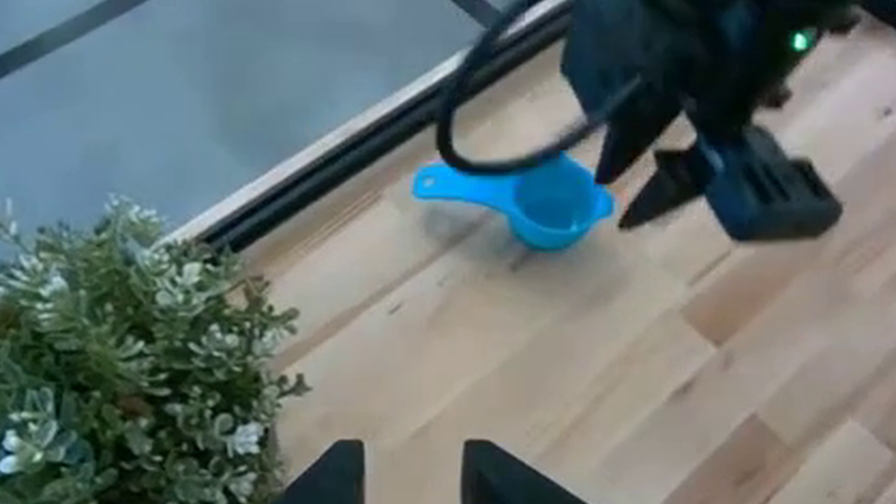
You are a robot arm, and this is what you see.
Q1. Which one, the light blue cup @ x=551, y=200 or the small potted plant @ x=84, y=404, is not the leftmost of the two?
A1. The light blue cup

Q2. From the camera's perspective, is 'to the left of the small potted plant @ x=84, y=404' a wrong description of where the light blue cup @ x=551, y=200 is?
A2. Yes

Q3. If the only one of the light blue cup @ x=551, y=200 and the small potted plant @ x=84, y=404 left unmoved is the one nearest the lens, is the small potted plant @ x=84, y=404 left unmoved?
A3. Yes

